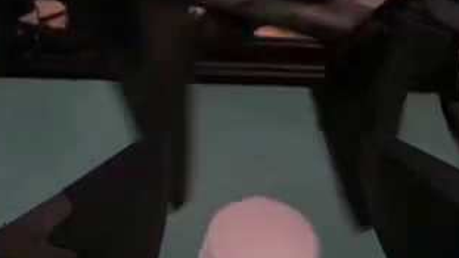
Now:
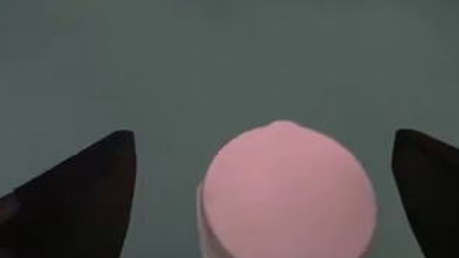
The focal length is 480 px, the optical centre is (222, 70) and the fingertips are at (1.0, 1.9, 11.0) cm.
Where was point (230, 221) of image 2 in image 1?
[224, 248]
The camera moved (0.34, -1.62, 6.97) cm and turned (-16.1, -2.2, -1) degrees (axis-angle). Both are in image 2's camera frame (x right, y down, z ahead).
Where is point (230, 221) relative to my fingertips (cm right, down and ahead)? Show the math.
Match in image 1: (224, 248)
Lens distortion: small
Without the rotation = (224, 248) rotated by (16.1, 2.2, 1) degrees = (240, 106)
Shift in y = 106 - 221 = -115 px
Pixels from centre = 106 - 70 = 36 px
Depth = (focal length · move down - pixels from centre · move ahead) / shift = (480 · (-1.62) - 36 · 6.97) / (-115) = (-777.6 - 250.92) / (-115) = -1028.52 / (-115) = 8.9 cm
Right of the camera = (x - centre x) · depth / focal length = (230 - 222) · 8.9 / 480 = 0.1 cm
Down from the camera = (y - centre y) · depth / focal length = (221 - 70) · 8.9 / 480 = 2.8 cm
From the fingertips = (right, down, depth) - fingertips = (0.1, 2.8, 8.9) - (1.0, 1.9, 11.0) = (-0.9, 0.9, -2.1) cm
Between the fingers? yes
